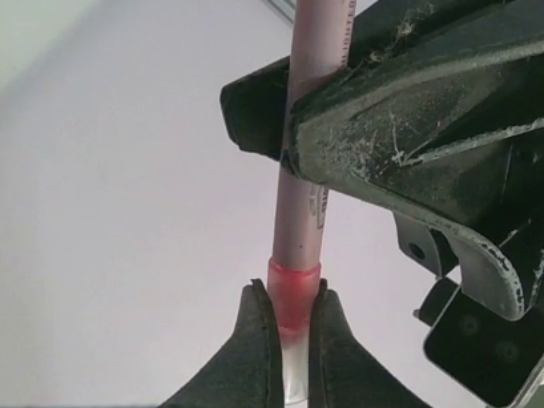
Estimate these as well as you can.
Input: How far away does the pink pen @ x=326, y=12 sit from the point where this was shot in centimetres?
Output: 10.2
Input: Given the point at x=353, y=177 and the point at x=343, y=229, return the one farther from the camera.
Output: point at x=343, y=229
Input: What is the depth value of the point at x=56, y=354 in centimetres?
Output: 81.5
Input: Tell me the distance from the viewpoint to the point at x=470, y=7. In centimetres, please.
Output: 13.4
